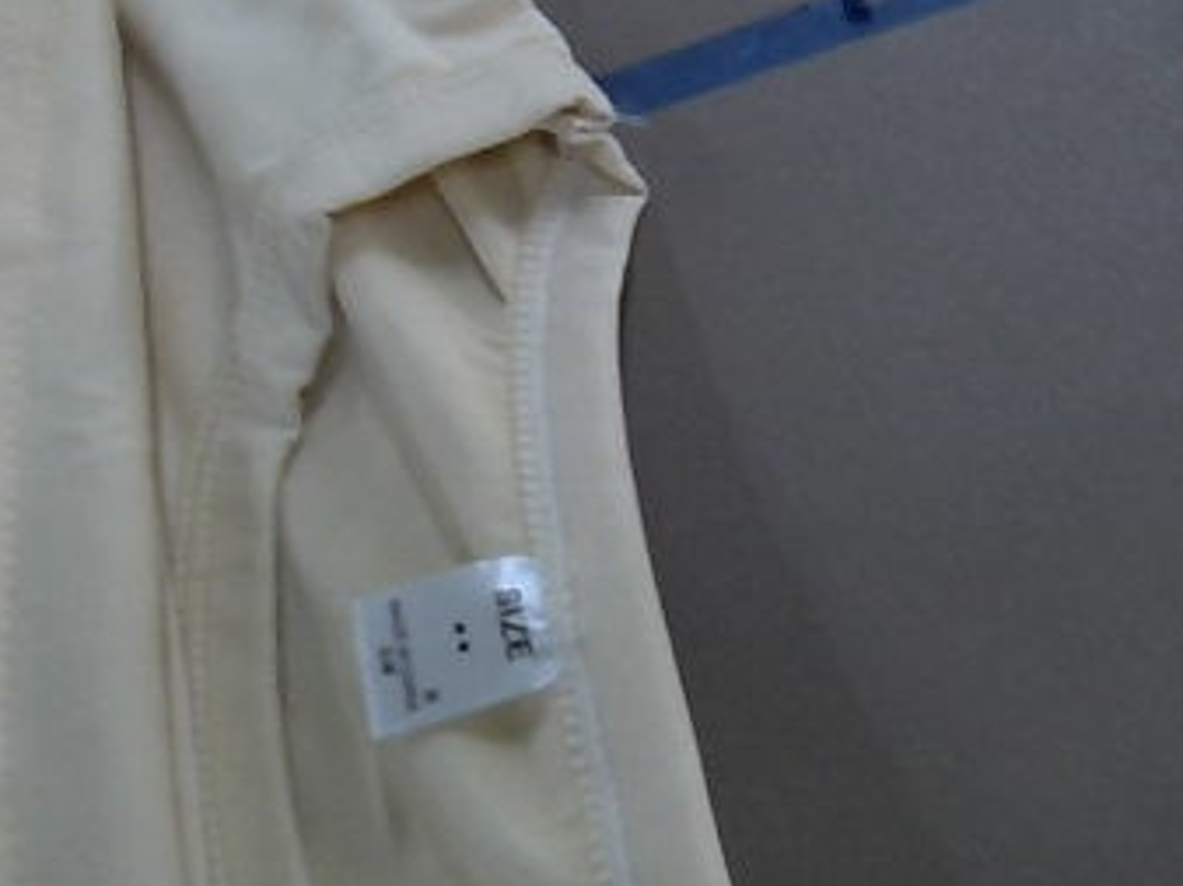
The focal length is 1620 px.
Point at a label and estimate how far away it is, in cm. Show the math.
Location: (460, 642)
Endpoints: (362, 671), (551, 619)
Size in pixels = √((551 - 362)² + (671 - 619)²) = 196 px
Actual size ≈ 2.9 cm
Distance = focal length · actual size / size in pixels = 1620 · 2.9 / 196 = 24.0 cm
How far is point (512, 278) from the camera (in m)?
0.247
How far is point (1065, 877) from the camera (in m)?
0.204
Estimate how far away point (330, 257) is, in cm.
24.8
